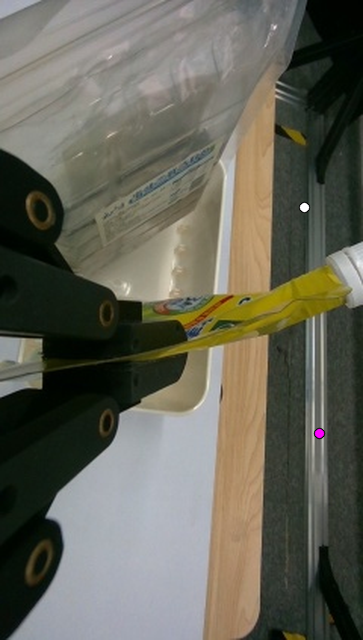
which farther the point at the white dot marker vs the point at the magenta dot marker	point at the white dot marker
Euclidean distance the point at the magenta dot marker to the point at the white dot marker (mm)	862
